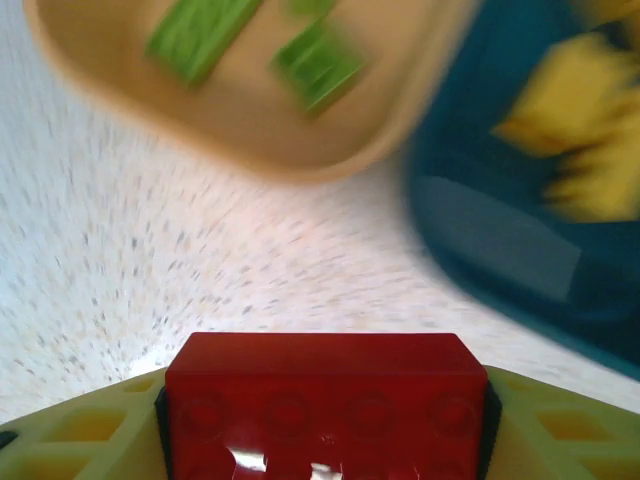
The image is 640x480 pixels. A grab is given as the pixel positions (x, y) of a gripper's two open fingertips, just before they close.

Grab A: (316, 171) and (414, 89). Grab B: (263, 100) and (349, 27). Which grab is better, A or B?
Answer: B

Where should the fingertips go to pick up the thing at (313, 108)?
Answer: [[275, 113], [361, 44]]

